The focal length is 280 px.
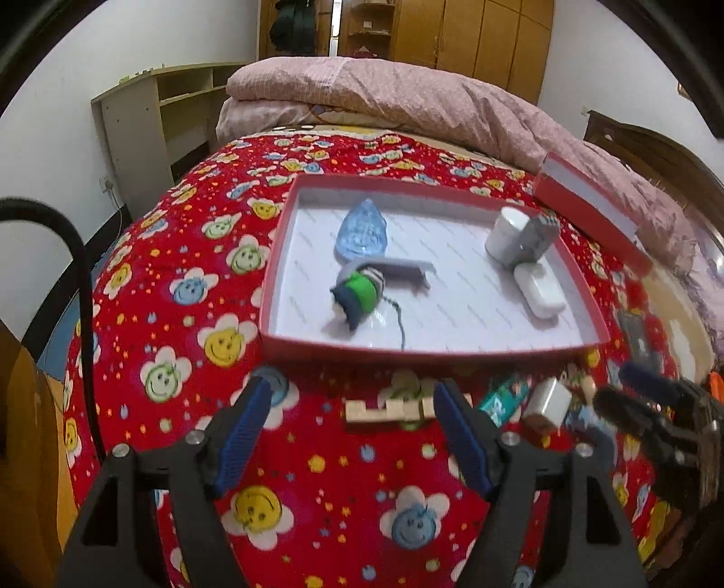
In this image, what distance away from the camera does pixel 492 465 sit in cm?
6.4

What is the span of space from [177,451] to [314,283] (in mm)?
155

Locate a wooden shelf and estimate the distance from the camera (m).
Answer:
(159, 122), 0.755 m

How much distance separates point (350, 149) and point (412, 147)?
0.430 ft

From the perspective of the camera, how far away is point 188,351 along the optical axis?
0.163 meters

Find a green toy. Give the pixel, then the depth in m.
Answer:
(360, 294), 0.176 m

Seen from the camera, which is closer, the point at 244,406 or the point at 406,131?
the point at 244,406

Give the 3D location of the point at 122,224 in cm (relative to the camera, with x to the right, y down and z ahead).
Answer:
(-118.5, -44.3, 103.3)

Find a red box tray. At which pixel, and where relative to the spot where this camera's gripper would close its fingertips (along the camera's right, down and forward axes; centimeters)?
(281,253), offset (-5.0, -7.5, 6.5)

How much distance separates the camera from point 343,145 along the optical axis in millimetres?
428

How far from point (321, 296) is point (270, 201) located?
0.140 m

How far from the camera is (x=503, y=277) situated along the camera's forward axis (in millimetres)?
228

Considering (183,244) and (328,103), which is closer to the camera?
(183,244)

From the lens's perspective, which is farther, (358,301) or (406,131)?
(406,131)

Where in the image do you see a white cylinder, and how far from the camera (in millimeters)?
(507, 231), 215 millimeters

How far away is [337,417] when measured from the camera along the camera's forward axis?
152 millimetres

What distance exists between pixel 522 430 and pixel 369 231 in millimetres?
195

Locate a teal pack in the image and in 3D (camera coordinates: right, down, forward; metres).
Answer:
(502, 400), at (0.099, 0.059, 0.153)

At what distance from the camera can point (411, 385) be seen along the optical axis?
16.7 centimetres

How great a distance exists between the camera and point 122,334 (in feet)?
0.525

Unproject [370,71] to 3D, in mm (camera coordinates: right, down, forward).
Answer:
(56, -669, 566)

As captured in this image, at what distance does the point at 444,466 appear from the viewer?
0.458ft

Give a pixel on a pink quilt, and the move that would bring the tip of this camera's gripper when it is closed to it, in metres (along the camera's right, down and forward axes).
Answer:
(407, 95), offset (0.151, -0.594, 0.425)
